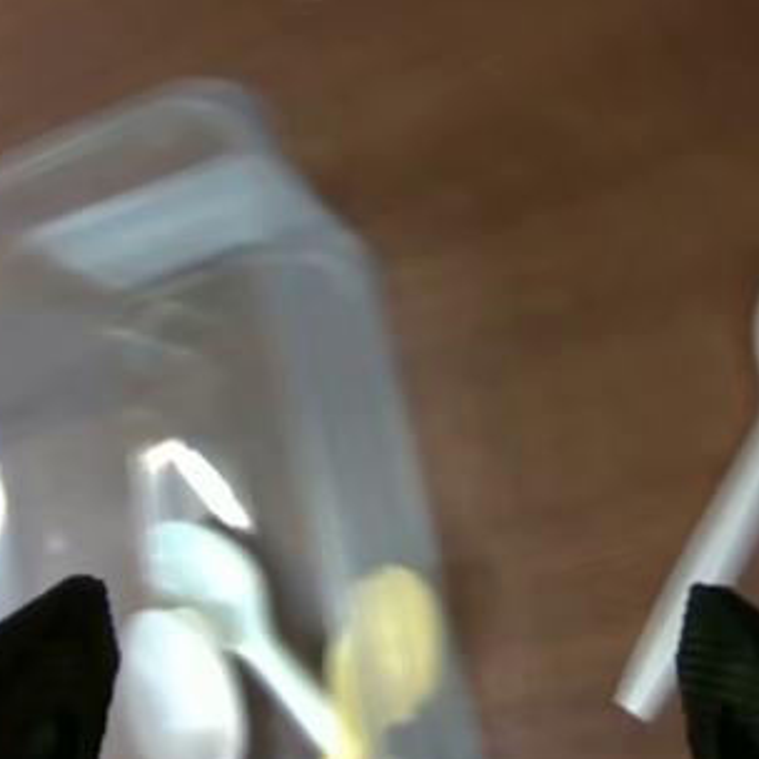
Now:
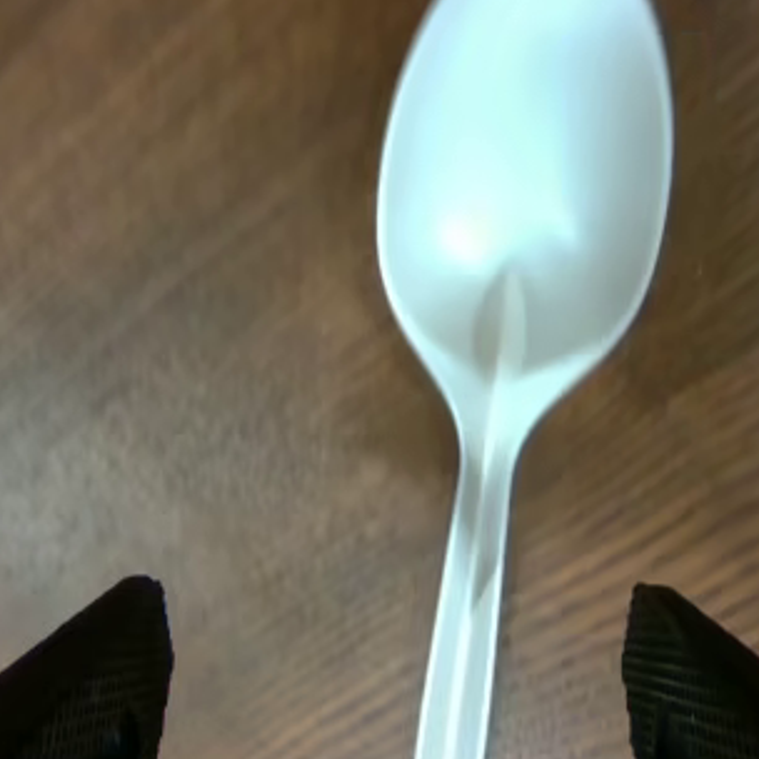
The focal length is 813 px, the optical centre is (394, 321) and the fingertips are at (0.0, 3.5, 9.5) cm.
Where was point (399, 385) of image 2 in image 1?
[740, 369]
